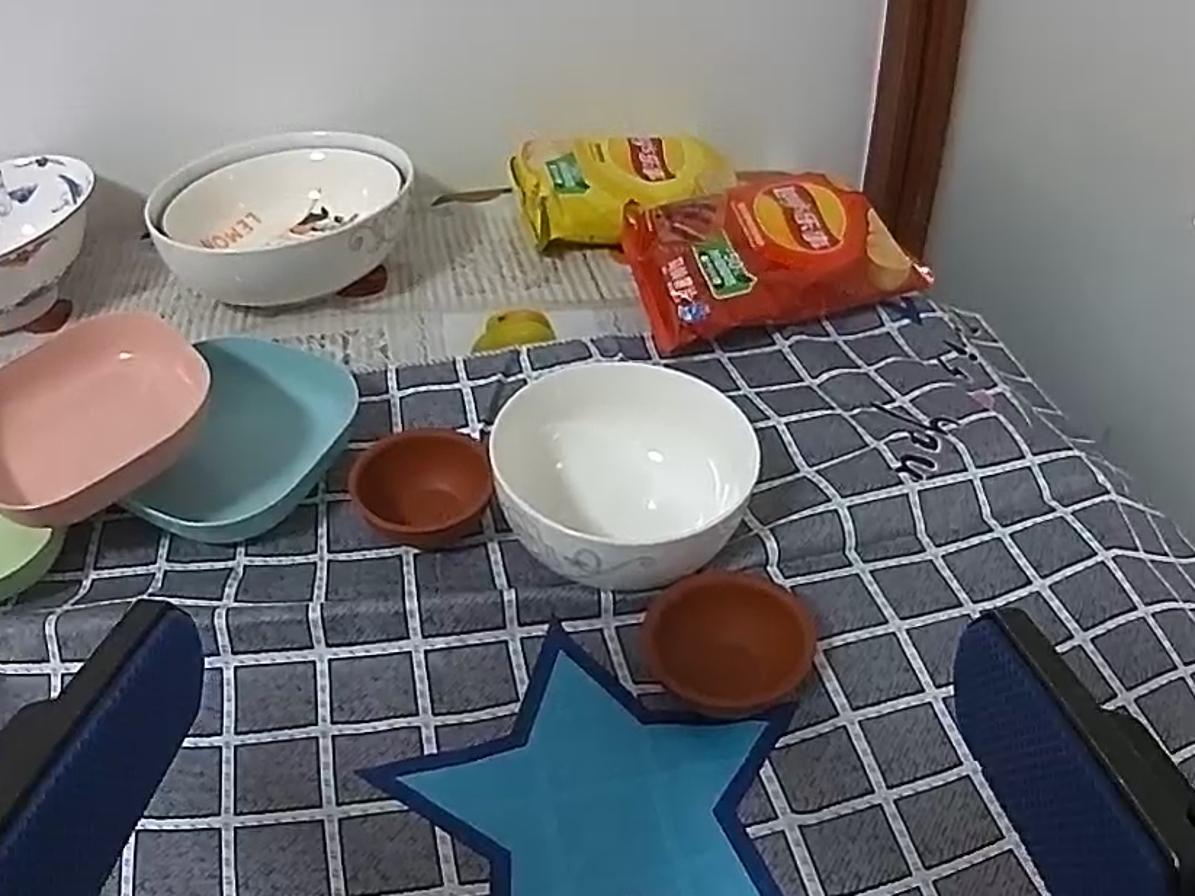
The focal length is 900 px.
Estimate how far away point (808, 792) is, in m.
0.314
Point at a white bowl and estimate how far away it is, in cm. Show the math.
Position in the image: (622, 471)
Edge pixels: (494, 475), (757, 475)
Size in pixels = 757 − 494 = 263 px
True size ≈ 11.9 cm
Distance = focal length × true size / size in pixels = 900 × 11.9 / 263 = 40.7 cm
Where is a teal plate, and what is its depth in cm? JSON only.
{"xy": [275, 424], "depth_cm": 48.9}
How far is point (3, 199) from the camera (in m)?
0.617
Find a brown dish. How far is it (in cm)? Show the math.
Position in the image: (726, 641)
Edge pixels: (643, 643), (815, 643)
Size in pixels = 815 − 643 = 172 px
True size ≈ 7.1 cm
Distance = focal length × true size / size in pixels = 900 × 7.1 / 172 = 37.2 cm
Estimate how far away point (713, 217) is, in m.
0.573
